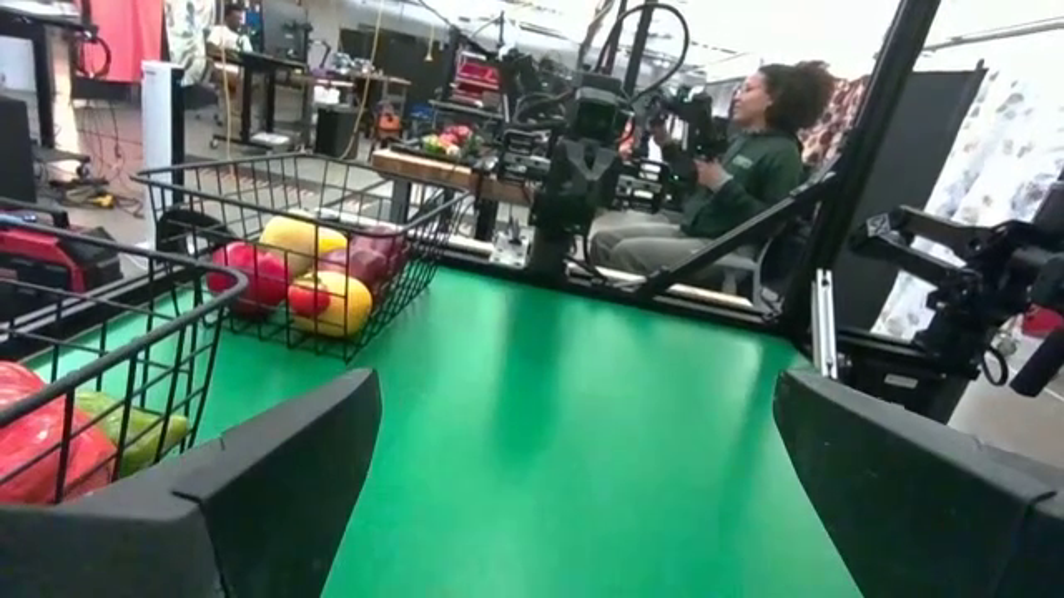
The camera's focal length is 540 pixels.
Operator: For a two-finger grasp, how wide is the produce at <330, 299>? Report lengths in inches. Use a full sentence.
Robot: The produce at <330, 299> measures 2.6 inches across.
